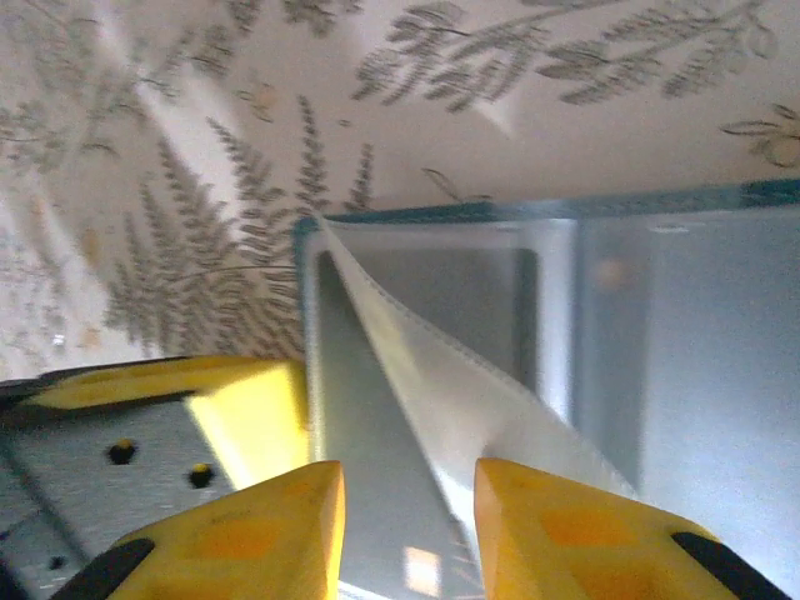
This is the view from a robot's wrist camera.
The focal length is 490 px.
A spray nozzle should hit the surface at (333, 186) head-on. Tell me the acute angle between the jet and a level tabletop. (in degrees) 90
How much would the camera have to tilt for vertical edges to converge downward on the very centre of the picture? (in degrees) 35
